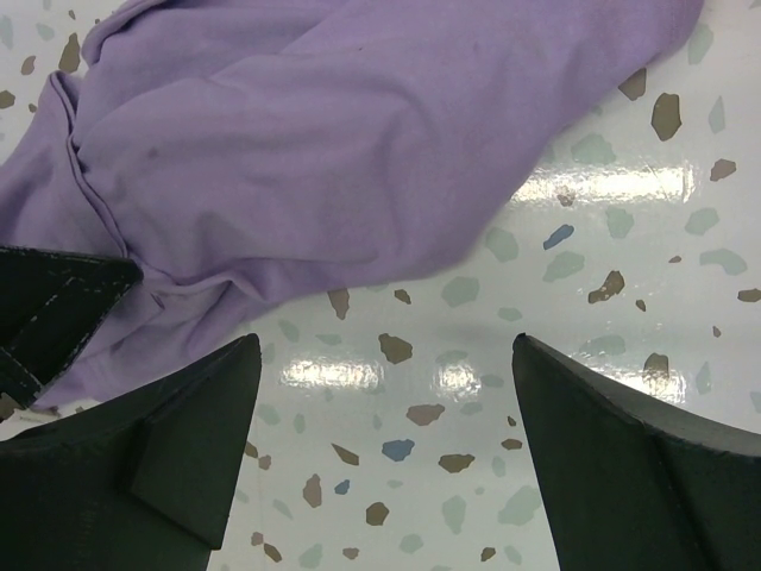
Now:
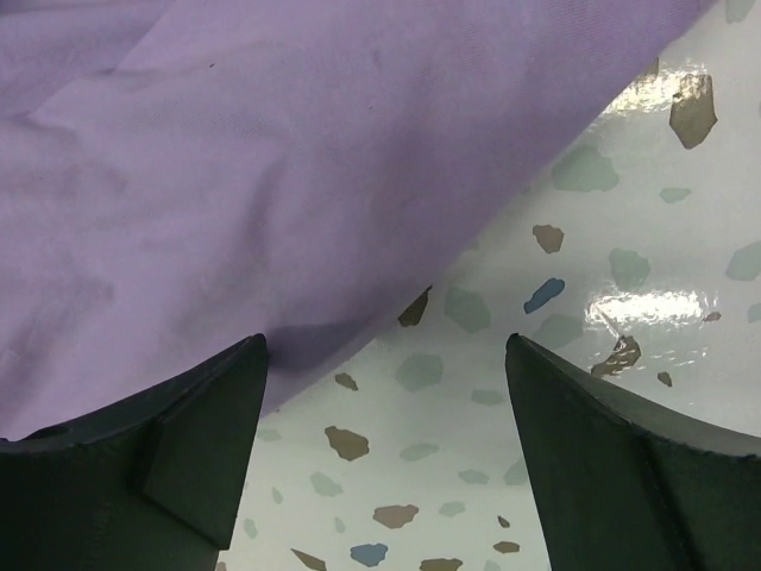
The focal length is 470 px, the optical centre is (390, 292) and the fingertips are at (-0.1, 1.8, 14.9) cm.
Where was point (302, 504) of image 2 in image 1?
[348, 402]
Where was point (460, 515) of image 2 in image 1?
[477, 414]
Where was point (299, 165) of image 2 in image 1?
[418, 112]
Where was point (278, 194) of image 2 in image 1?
[402, 130]
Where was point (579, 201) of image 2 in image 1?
[588, 170]
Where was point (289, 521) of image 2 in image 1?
[334, 417]
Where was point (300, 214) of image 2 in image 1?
[414, 145]
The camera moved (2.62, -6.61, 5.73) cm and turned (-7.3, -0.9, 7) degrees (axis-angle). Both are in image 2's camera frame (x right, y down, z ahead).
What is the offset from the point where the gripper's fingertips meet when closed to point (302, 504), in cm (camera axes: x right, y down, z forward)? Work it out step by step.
Same point in image 1: (348, 402)
Lens distortion: small
With the camera's turn undone = (348, 402) rotated by (7.3, 0.9, -7) degrees = (366, 344)
Parallax in y = 344 - 504 = -160 px
Pixels from centre = 344 - 292 = 52 px
Depth = (focal length * move down - pixels from centre * move ahead) / parallax = (470 * (-6.61) - 52 * 5.73) / (-160) = (-3106.7 - 297.96) / (-160) = -3404.66 / (-160) = 21.3 cm
Right of the camera = (x - centre x) * depth / focal length = (302 - 390) * 21.3 / 470 = -4.0 cm
Down from the camera = (y - centre y) * depth / focal length = (504 - 292) * 21.3 / 470 = 9.6 cm
Offset = (right, down, depth) - fingertips = (-4.0, 9.6, 21.3) - (-0.1, 1.8, 14.9) = (-3.9, 7.8, 6.4) cm
If I closed now, would that point be between the fingertips? no
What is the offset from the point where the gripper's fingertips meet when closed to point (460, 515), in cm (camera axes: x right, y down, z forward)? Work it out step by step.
Same point in image 1: (477, 414)
Lens distortion: small
With the camera's turn undone = (477, 414) rotated by (7.3, 0.9, -7) degrees = (493, 341)
Parallax in y = 341 - 515 = -174 px
Pixels from centre = 341 - 292 = 49 px
Depth = (focal length * move down - pixels from centre * move ahead) / parallax = (470 * (-6.61) - 49 * 5.73) / (-174) = (-3106.7 - 280.77) / (-174) = -3387.47 / (-174) = 19.5 cm
Right of the camera = (x - centre x) * depth / focal length = (460 - 390) * 19.5 / 470 = 2.9 cm
Down from the camera = (y - centre y) * depth / focal length = (515 - 292) * 19.5 / 470 = 9.3 cm
Offset = (right, down, depth) - fingertips = (2.9, 9.3, 19.5) - (-0.1, 1.8, 14.9) = (3.0, 7.5, 4.6) cm
If I closed now, would that point be between the fingertips? no
